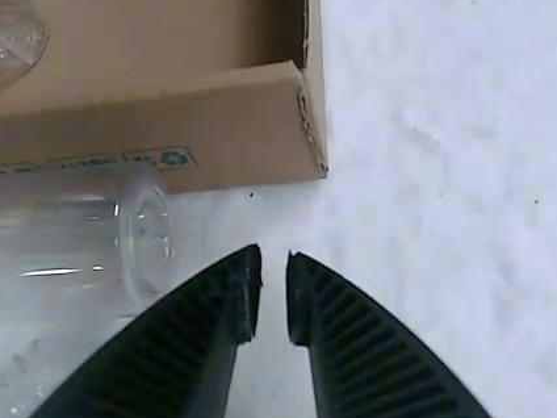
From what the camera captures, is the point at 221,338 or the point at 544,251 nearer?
the point at 221,338

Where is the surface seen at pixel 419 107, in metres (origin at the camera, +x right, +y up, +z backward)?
(0.046, 0.033, -0.190)

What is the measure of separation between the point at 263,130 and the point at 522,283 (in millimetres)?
82

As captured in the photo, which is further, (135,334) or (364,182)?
(364,182)

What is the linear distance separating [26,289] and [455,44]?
0.161m

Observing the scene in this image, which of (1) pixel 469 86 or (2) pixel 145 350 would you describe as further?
(1) pixel 469 86

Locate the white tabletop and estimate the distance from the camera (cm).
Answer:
(505, 87), 18.7 cm

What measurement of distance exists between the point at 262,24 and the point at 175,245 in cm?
9.0

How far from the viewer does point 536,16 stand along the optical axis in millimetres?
197

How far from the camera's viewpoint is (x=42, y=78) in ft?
0.751

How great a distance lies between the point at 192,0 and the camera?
0.231 meters

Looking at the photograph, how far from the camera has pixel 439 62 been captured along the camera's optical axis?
0.197m

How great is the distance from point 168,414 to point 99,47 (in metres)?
0.176

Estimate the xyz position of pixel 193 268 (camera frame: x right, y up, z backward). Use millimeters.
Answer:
(-26, -18, -182)

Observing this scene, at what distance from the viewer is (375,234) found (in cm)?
17.4

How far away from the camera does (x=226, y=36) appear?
0.723 feet

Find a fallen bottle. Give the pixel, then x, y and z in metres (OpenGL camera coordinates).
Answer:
(17, 266), at (-0.083, -0.018, -0.193)

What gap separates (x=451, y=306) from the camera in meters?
0.161

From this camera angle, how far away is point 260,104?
0.460 feet
